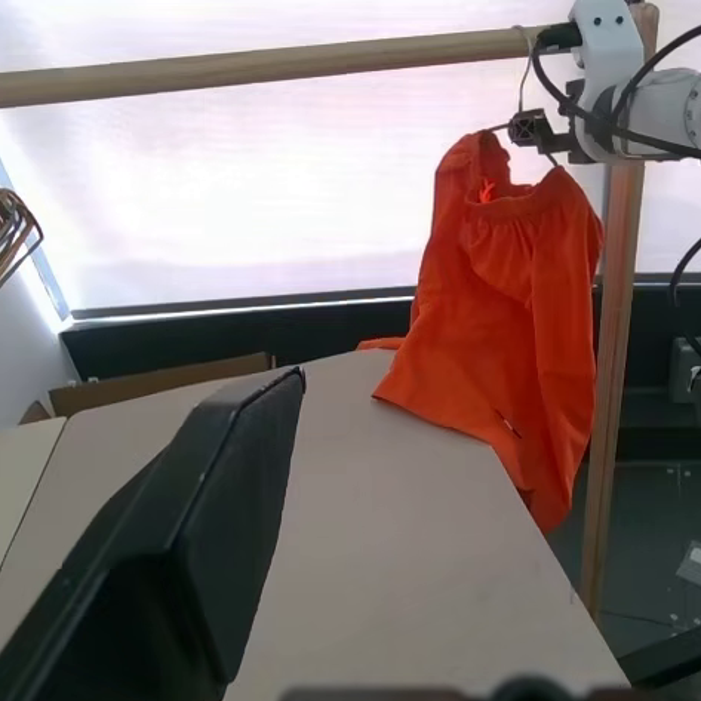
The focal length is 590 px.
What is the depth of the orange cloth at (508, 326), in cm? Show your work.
Physical span ≈ 24.8 cm
Edges: (462, 432), (573, 181)
Span in the image = √((573 − 462)² + (432 − 181)²) = 274 px
Distance from the camera = focal length × physical span / span in the image = 590 × 24.8 / 274 = 53.4 cm
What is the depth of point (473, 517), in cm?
44.6
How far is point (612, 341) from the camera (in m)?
0.729
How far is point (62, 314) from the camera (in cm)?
155.0
